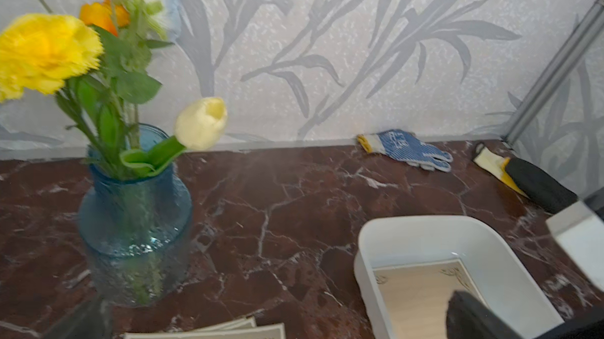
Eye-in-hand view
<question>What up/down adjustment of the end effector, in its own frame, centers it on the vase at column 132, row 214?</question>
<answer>0.144 m down</answer>
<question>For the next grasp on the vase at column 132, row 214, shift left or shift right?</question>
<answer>left</answer>
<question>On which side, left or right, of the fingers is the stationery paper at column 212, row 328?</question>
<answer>left</answer>
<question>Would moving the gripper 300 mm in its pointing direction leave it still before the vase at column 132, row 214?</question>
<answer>no</answer>
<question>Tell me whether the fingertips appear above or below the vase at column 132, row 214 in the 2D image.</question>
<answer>below</answer>
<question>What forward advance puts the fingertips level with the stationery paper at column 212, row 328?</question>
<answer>0.197 m</answer>
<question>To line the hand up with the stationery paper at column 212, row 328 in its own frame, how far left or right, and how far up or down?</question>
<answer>0.081 m left, then 0.311 m down</answer>
